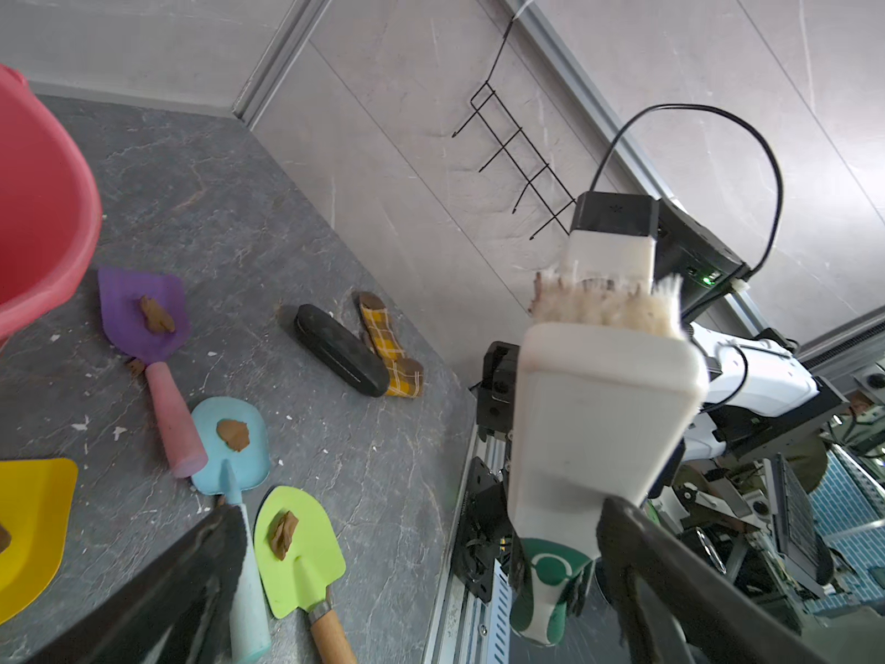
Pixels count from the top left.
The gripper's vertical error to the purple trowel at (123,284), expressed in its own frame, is 4.7 cm down.
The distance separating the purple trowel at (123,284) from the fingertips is 39.8 cm.
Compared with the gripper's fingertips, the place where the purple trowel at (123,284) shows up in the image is higher.
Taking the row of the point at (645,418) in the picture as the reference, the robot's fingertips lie below it.
